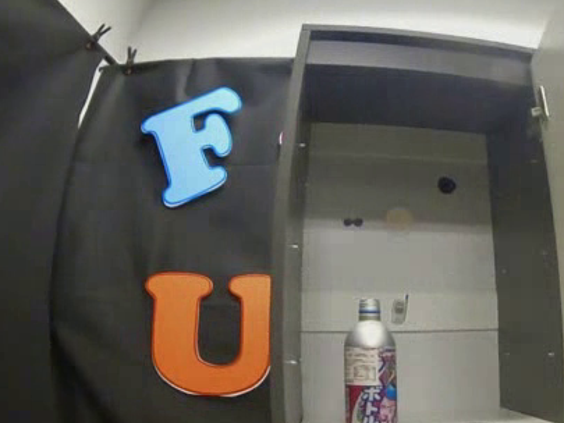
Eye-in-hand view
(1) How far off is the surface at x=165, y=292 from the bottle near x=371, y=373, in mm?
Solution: approx. 593 millimeters
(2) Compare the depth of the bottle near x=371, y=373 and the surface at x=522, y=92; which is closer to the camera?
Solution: the bottle near x=371, y=373
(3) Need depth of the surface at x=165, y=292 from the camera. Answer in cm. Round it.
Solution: approx. 93 centimeters
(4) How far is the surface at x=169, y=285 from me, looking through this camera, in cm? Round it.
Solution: approx. 94 centimeters
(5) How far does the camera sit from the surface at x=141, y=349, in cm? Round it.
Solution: approx. 88 centimeters
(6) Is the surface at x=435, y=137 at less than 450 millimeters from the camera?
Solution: no
